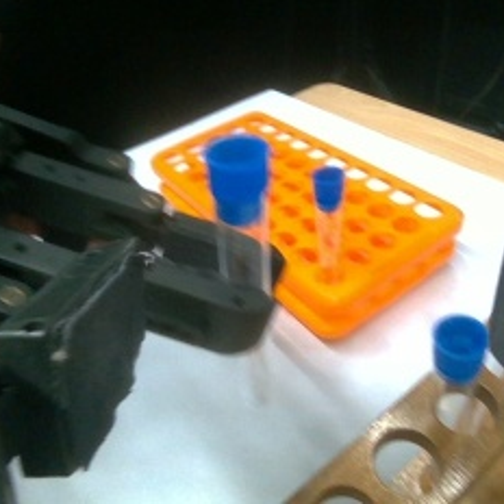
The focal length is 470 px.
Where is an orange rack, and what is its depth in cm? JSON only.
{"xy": [400, 224], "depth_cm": 31.4}
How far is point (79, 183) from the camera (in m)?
0.149
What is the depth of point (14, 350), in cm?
6.1
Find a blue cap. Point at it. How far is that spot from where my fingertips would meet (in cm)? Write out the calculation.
Where the fingertips would meet: at (308, 270), depth ≈ 11.2 cm
Blue cap: at (237, 153), depth ≈ 10.9 cm
Ahead = object depth − fingertip depth = 10.9 − 11.2 = -0.3 cm
Right of the fingertips ≈ -1.6 cm
Down from the fingertips ≈ -2.7 cm
Distance = √(ahead² + right² + down²) = √((-0.3)² + (-1.6)² + (-2.7)²) = 3.2 cm
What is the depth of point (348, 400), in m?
0.269
